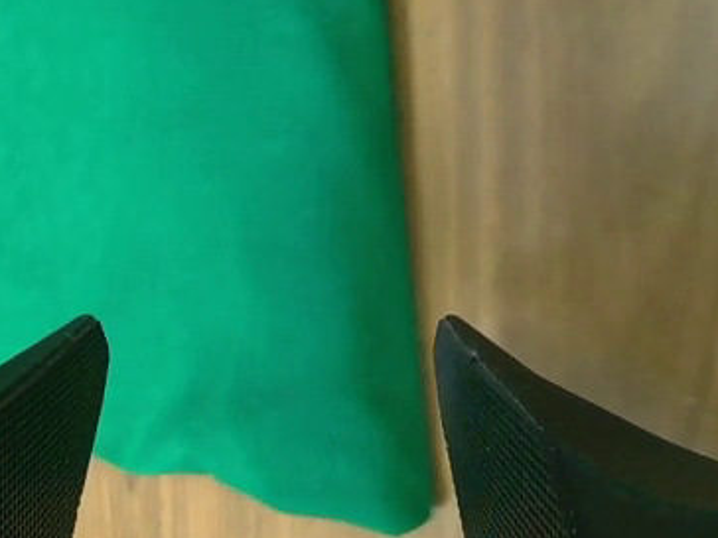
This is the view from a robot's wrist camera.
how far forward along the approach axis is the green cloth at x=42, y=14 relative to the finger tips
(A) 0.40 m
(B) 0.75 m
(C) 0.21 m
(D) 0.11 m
D

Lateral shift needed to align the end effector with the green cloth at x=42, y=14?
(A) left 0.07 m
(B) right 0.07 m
A

